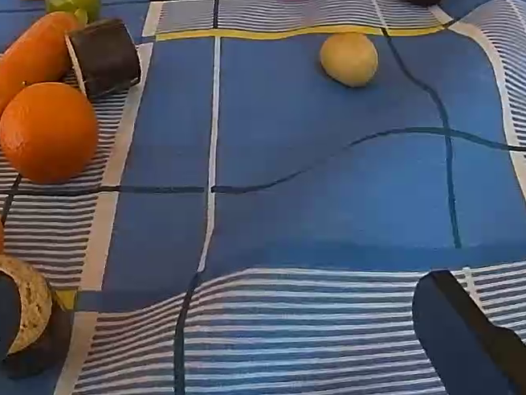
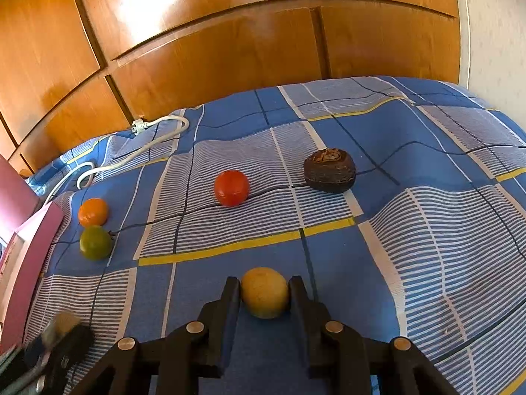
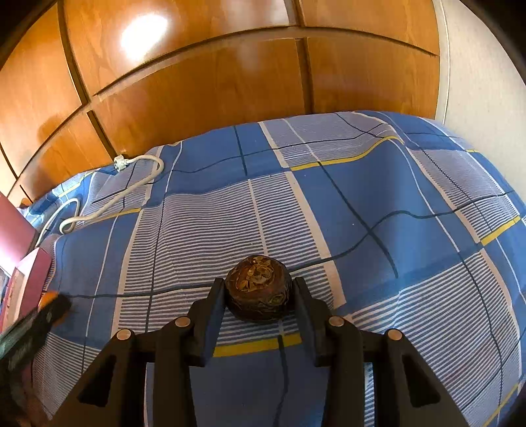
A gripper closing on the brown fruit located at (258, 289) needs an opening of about 3.7 cm.
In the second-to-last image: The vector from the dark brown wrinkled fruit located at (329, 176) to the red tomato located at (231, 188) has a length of 7.3 cm.
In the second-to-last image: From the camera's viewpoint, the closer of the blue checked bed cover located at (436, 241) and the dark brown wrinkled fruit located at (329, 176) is the blue checked bed cover.
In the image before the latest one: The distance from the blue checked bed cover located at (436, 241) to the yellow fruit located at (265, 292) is 10.8 cm.
